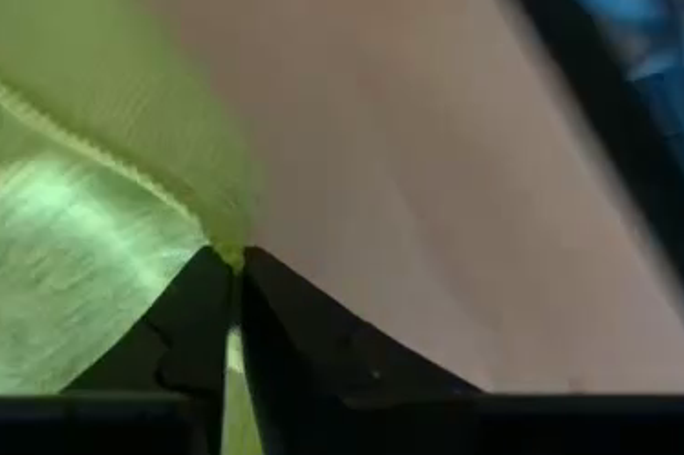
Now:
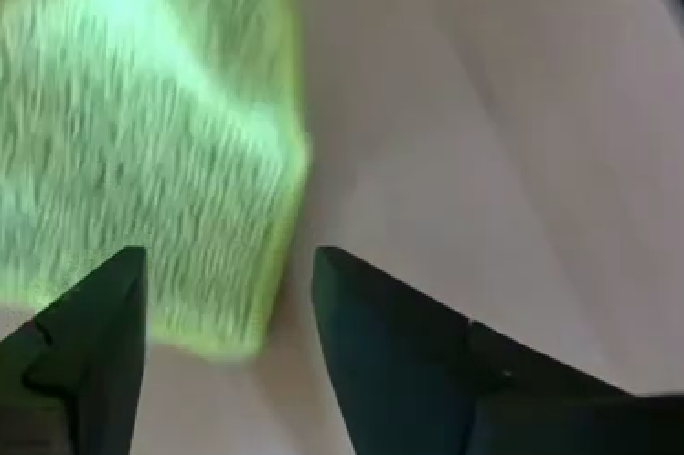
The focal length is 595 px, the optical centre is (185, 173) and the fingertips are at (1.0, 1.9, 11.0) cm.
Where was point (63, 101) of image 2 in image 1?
[32, 290]
